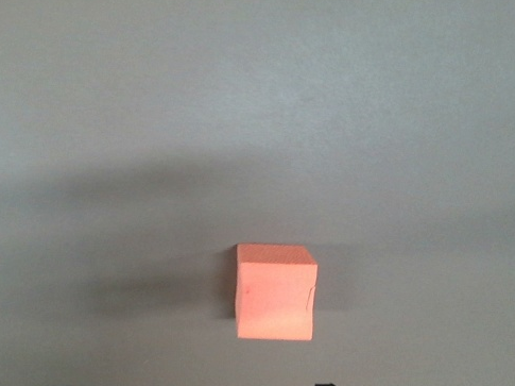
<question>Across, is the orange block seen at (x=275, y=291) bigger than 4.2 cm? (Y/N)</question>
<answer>Y</answer>
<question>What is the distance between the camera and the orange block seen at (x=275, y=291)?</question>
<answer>12.7 in from the camera.</answer>
